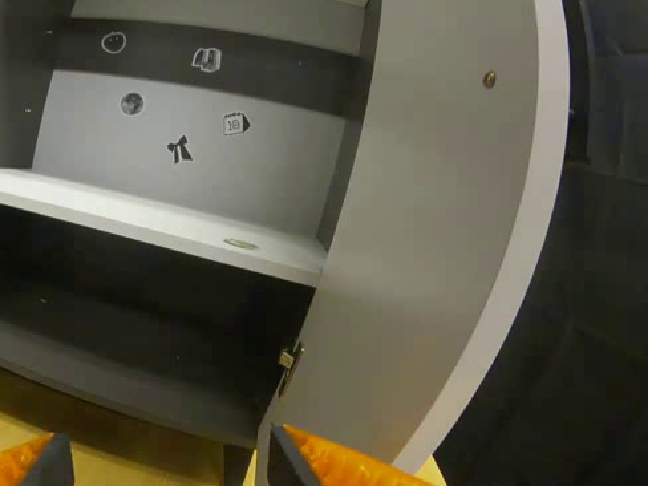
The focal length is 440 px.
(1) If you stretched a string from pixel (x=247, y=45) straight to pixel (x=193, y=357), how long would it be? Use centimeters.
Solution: roughly 55.9 cm
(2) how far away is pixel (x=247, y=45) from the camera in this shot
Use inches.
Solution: roughly 23.6 in
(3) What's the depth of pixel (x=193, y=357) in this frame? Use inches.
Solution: roughly 23.7 in
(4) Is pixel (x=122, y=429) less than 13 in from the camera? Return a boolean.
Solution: false
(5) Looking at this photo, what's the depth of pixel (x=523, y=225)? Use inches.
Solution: roughly 5.4 in
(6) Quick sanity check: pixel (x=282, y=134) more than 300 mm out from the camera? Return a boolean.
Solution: true
